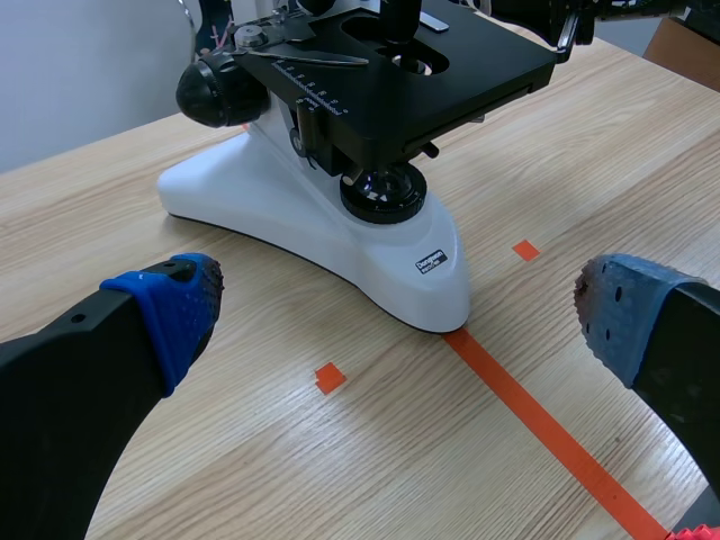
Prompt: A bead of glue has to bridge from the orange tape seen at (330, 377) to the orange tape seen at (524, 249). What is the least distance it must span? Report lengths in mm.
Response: 197 mm

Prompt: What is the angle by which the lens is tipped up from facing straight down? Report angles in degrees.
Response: 39 deg

